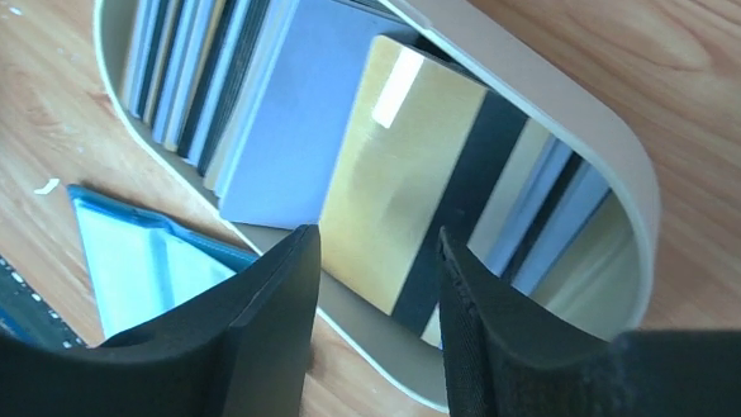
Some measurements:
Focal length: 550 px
<question>Would the gripper have to move left or right to meet the cream oval tray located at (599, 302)? Format: JSON</question>
<answer>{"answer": "right"}</answer>
